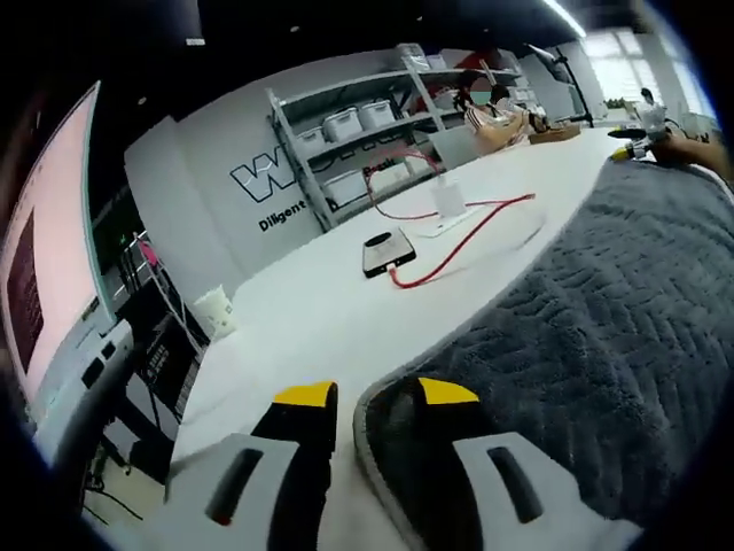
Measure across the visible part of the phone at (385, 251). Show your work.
True span ~ 8.0 cm
Edge pixels: (362, 262), (410, 241)
Apparent span = sqrt((410 - 362)**2 + (262 - 241)**2) = 52 px
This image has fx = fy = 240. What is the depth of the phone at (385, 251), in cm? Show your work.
Distance from the camera = focal length * true span / apparent span = 240 * 8.0 / 52 = 36.9 cm
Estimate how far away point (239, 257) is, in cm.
222.3
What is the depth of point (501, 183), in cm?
48.3
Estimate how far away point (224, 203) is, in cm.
205.4
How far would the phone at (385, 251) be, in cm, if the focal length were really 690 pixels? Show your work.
Distance from the camera = focal length * true span / apparent span = 690 * 8.0 / 52 = 106.2 cm
